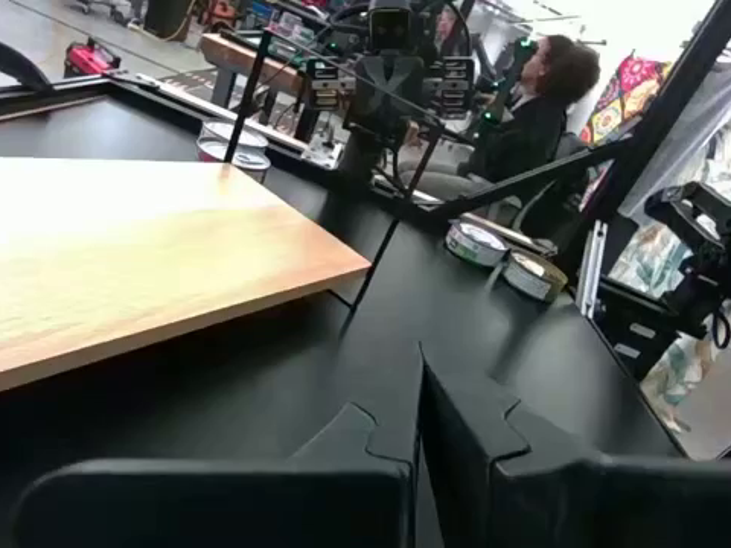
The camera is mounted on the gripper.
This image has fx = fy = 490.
2 cm: is the point at (253, 515) farther than that from the camera?
yes
Report the depth value at the point at (60, 111).
It's about 57.8 cm away.
Estimate the camera's range to the point at (695, 379).
Roughly 314.5 cm.
